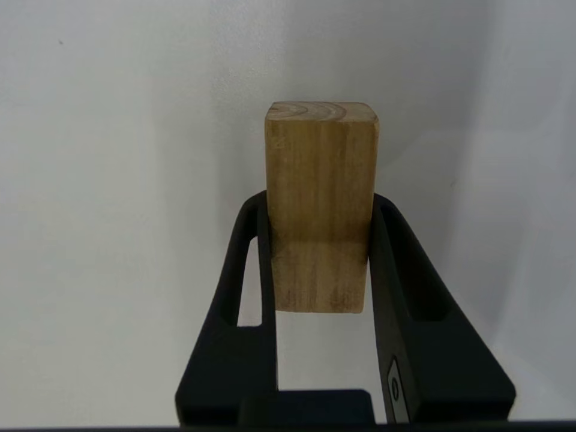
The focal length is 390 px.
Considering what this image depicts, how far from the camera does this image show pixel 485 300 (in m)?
0.151

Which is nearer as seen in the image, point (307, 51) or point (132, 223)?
point (307, 51)

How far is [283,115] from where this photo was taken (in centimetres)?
10.0

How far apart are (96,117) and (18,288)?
0.286 feet

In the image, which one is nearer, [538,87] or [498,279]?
[538,87]

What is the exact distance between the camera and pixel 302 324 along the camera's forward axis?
0.161m

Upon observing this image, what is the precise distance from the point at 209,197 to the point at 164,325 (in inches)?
2.55

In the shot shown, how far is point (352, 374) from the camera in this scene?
0.557ft

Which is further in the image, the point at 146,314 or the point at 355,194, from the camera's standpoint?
the point at 146,314

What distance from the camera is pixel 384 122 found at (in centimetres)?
12.7

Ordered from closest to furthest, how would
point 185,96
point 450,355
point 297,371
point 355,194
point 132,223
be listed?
1. point 450,355
2. point 355,194
3. point 185,96
4. point 132,223
5. point 297,371

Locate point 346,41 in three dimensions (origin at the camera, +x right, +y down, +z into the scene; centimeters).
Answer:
(1.8, -5.3, 11.8)

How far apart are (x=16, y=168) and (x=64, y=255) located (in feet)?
0.122

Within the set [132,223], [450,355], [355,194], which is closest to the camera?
[450,355]

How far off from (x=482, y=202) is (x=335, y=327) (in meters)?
0.075

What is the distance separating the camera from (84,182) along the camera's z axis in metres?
0.142

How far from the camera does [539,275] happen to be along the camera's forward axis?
0.476 ft

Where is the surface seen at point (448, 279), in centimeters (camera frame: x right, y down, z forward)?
(6.2, 2.5, 14.8)

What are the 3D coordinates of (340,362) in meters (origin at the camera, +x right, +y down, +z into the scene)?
(0.023, 0.064, 0.168)

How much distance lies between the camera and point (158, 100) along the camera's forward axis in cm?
12.9

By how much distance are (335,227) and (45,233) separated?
0.386ft

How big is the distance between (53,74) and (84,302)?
3.61 inches

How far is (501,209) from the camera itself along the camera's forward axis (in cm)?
13.6
